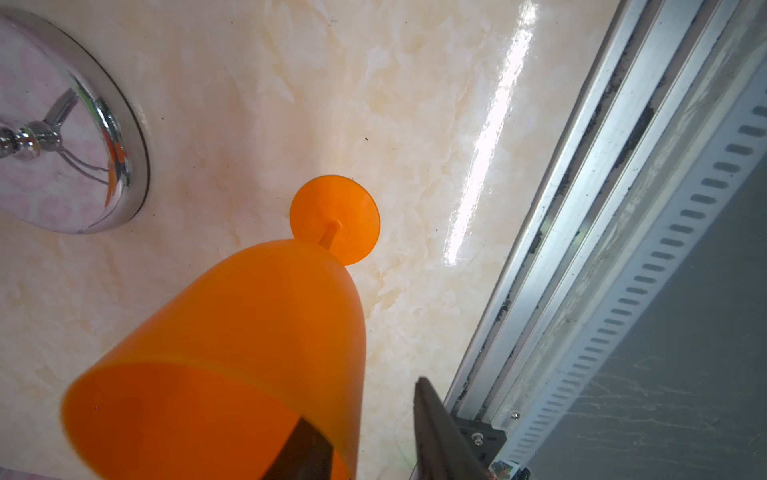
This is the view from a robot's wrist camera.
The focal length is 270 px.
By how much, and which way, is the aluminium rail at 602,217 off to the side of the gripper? Approximately 17.9 cm right.
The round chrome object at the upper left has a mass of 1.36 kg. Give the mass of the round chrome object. 1.36 kg
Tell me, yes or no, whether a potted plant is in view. No, there isn't one.
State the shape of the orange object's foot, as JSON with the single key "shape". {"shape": "round"}
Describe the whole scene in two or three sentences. An orange, cup-like object with a stem and a round foot is in front of the camera, over a glossy cream, marble-patterned surface. A round, shiny chrome object sits at the upper left, and long silvery metal rails run diagonally along the right, next to a grey area. Dark gripper fingers show at the bottom edge.
